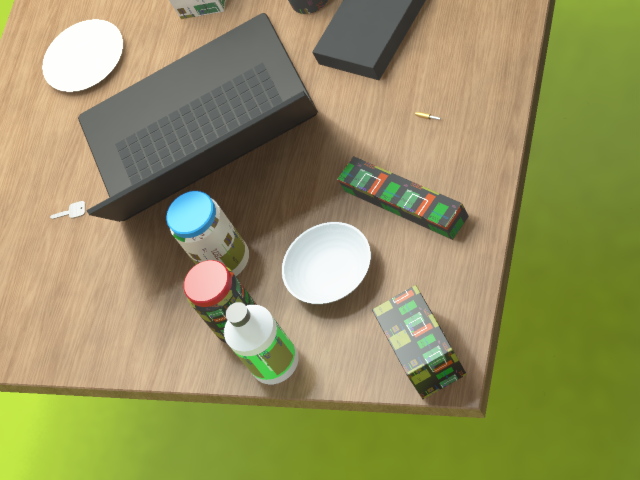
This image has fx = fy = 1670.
What distance is the box at (419, 342) from the camera at?
[1] 64 cm
[2] 118 cm
[3] 217 cm
[4] 398 cm
Answer:
[3] 217 cm
Please compare the bottle at (260, 343) and the laptop at (194, 117) and say which is nearer to the camera.
[1] the bottle
[2] the laptop
Answer:
[1] the bottle
Tell me how far it is between the box at (419, 342) and the bottle at (260, 343).
[1] 6 cm
[2] 21 cm
[3] 11 cm
Answer:
[2] 21 cm
